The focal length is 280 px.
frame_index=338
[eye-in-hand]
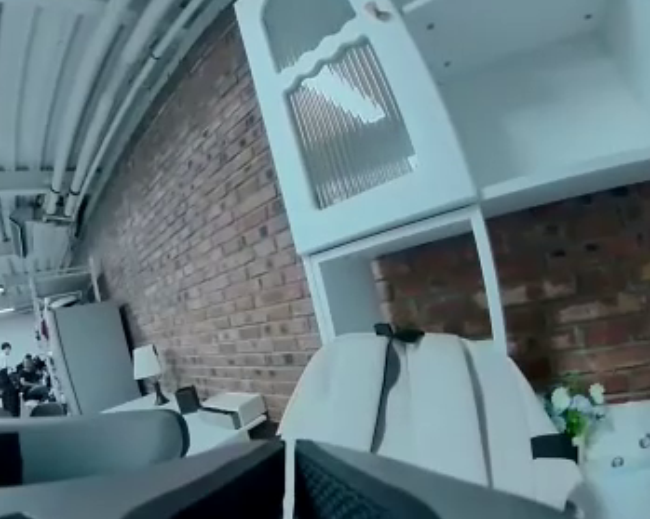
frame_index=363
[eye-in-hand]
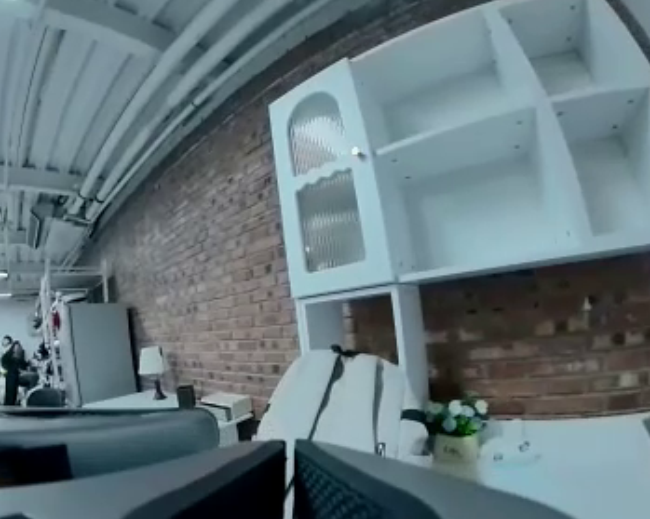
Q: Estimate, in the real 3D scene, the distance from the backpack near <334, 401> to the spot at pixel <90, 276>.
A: Around 3.11m.
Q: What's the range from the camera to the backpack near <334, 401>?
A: Around 0.55m.
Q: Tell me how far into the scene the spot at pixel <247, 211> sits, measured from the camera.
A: Around 1.39m.
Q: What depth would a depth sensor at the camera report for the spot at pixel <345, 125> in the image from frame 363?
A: Around 0.73m.
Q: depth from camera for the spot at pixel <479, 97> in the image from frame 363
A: Around 0.79m.
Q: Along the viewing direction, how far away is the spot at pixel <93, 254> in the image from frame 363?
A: Around 2.98m.
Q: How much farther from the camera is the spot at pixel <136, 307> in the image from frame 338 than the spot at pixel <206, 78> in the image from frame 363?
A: 0.35m.
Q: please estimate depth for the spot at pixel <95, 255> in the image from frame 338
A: Around 2.32m.
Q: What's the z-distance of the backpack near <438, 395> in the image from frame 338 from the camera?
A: Around 0.28m.
